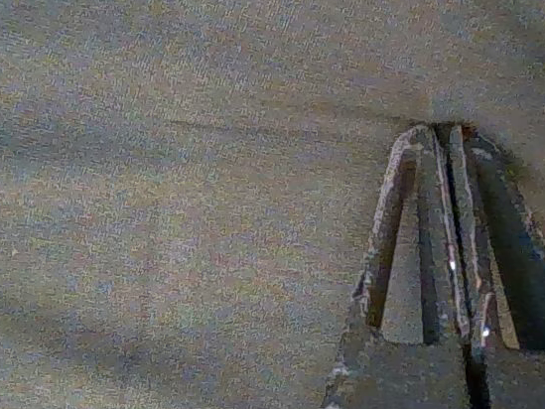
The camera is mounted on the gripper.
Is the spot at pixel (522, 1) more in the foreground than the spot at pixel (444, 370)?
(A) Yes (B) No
(B)
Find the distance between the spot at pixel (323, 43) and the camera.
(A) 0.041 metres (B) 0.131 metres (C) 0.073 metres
(B)
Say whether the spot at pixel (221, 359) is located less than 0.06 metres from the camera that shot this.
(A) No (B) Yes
(A)
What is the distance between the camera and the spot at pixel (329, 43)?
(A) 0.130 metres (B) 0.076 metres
(A)
